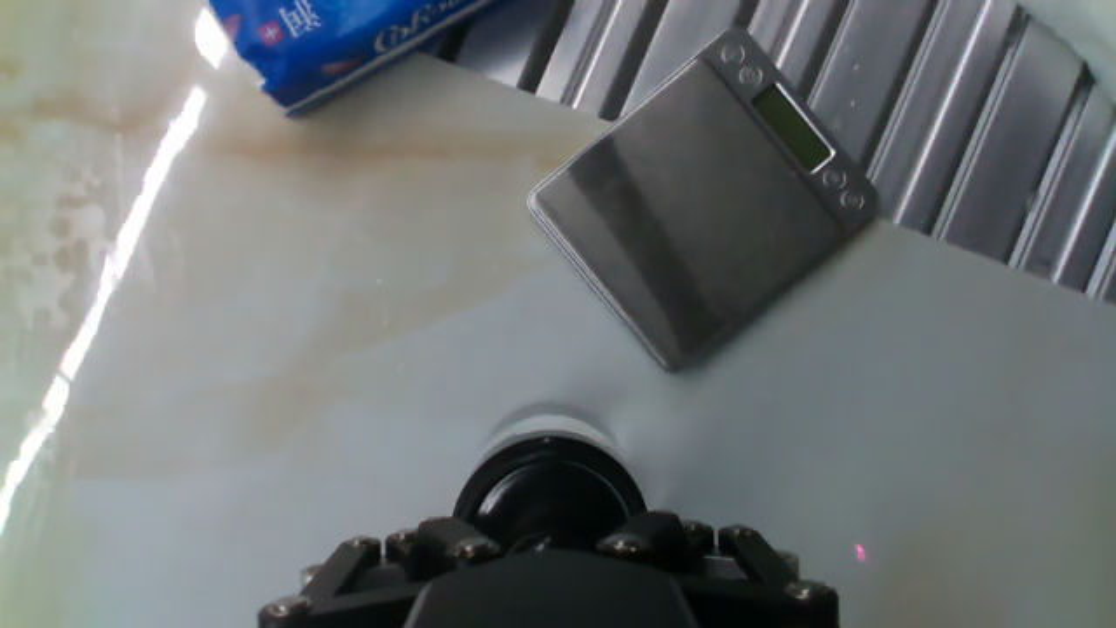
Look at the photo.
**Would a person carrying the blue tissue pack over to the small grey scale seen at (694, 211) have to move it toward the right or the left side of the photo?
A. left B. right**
B

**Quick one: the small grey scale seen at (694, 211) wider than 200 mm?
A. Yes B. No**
B

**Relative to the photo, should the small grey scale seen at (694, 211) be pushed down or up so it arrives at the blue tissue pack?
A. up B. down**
A

